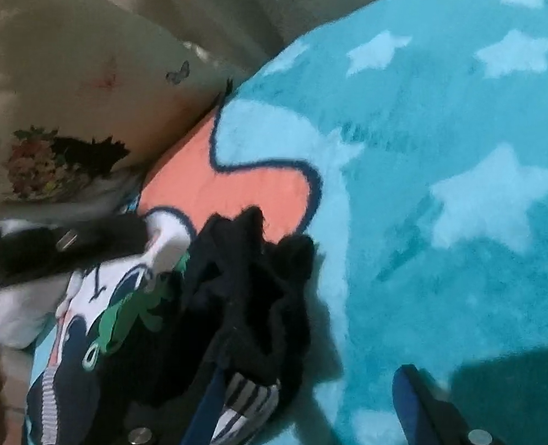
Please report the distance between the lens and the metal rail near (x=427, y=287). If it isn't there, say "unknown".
unknown
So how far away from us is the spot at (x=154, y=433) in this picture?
2.8 inches
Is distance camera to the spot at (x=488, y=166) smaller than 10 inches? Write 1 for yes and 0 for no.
1
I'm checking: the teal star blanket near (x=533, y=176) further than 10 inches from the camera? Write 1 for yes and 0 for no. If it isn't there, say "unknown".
0
